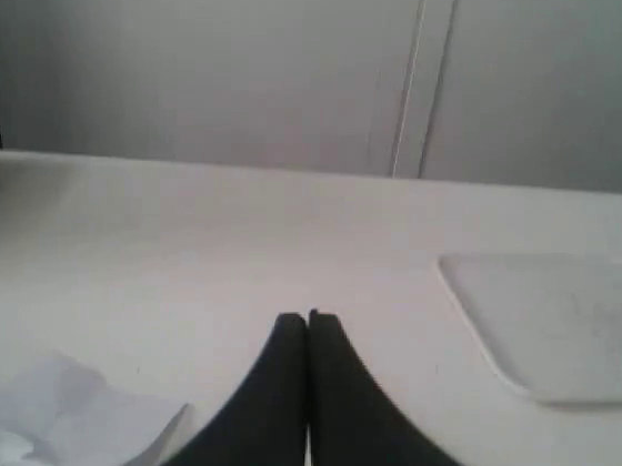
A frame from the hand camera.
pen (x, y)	pen not found
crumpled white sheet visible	true
